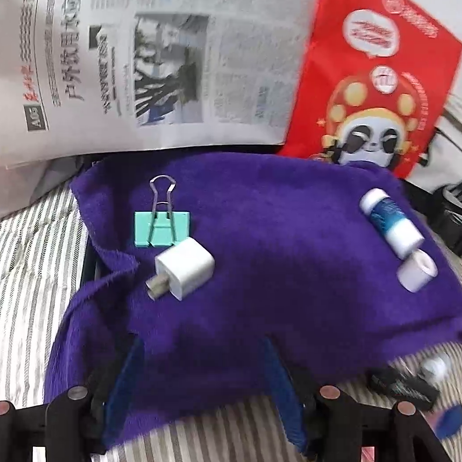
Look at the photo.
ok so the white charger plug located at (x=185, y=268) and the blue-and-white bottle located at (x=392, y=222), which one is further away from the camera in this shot the blue-and-white bottle
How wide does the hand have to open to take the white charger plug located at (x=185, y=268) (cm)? about 3.2cm
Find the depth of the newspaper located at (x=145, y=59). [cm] about 16.6cm
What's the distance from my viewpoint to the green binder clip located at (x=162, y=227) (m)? about 0.204m
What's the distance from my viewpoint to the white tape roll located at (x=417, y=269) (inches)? about 7.6in
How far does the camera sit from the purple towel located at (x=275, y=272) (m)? about 0.207m
